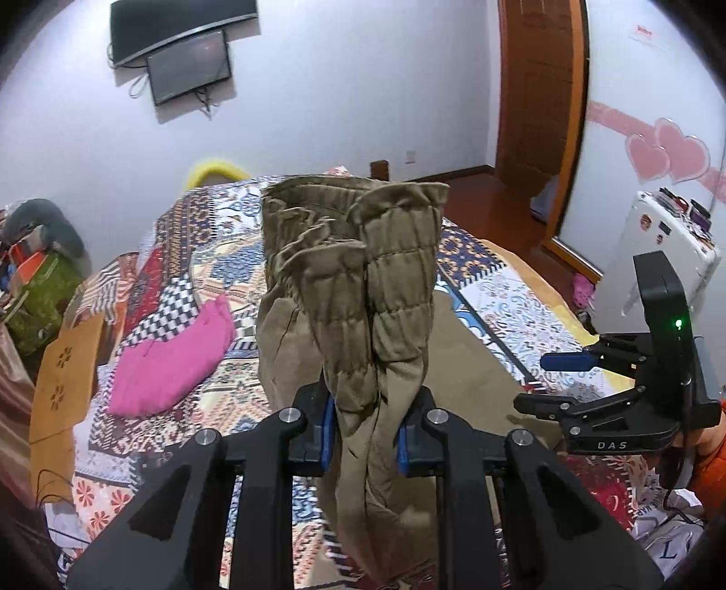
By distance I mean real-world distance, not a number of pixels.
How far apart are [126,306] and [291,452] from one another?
70.3 cm

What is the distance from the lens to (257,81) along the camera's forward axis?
1034 millimetres

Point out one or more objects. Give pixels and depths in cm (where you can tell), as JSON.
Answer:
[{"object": "pink garment", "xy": [172, 358], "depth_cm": 35.3}, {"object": "patchwork bedspread", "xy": [499, 290], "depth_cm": 37.8}, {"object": "cardboard box", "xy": [68, 371]}, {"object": "white case", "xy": [624, 261]}]

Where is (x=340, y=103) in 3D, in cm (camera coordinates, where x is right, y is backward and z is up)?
(-13.1, -132.3, 107.6)

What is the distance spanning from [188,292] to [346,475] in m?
0.487

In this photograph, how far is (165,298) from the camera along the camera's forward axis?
1.454 feet

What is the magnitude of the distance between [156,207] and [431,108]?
184.7cm

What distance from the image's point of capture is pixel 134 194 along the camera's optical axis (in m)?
1.020

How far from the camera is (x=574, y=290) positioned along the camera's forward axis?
1.109 metres

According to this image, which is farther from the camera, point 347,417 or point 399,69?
point 399,69

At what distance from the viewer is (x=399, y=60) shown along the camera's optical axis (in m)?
1.268

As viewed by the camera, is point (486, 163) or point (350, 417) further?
point (486, 163)

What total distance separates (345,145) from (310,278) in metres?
1.694

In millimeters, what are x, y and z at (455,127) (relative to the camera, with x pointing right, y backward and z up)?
(715, -1800, 1279)

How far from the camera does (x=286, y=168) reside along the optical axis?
1428 millimetres

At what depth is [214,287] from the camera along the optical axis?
0.447m

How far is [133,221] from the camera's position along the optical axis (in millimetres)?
1093

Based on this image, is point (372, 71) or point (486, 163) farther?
point (486, 163)
